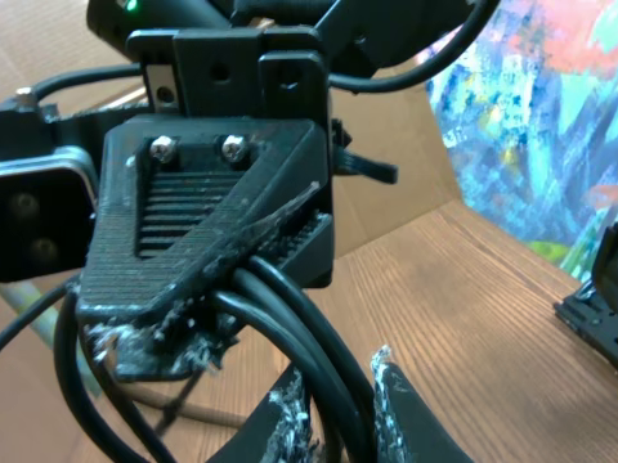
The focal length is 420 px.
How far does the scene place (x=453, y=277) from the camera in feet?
2.046

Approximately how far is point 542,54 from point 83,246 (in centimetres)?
88.4

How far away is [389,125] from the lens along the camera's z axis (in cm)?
77.5

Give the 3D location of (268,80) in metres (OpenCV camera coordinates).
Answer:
(-0.012, -0.045, 0.127)

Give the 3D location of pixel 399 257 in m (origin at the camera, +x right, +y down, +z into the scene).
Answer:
(0.164, 0.048, 0.743)

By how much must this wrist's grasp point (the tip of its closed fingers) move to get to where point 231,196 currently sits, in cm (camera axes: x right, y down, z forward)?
(-2.6, -4.2, 0.6)

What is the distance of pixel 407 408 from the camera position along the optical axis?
0.065m

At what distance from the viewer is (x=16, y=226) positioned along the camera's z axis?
0.150 m

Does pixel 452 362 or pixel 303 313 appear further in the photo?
pixel 452 362

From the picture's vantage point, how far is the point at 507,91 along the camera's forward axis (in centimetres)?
78.8

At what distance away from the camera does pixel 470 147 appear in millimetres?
820

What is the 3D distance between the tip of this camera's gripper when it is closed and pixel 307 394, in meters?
0.022

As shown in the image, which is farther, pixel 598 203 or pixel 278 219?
pixel 598 203

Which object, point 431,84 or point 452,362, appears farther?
point 431,84

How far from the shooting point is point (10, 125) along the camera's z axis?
14.4 centimetres

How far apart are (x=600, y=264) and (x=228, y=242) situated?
0.325m

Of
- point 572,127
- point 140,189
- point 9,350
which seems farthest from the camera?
point 572,127

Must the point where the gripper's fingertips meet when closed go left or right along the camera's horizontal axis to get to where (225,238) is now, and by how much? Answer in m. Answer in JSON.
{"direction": "left", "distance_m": 0.026}

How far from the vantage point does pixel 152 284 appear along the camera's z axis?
81 millimetres

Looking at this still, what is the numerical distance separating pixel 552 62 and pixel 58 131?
2.935ft

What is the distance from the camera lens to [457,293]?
1.927ft

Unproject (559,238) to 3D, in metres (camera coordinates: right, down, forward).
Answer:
(0.585, 0.017, 0.923)

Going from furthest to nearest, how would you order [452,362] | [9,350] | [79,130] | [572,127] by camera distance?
[572,127], [9,350], [452,362], [79,130]

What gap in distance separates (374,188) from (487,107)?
277 millimetres

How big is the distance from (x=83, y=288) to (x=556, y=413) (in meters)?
0.436

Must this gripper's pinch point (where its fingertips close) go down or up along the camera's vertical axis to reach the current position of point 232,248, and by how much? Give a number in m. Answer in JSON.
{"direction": "up", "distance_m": 0.030}
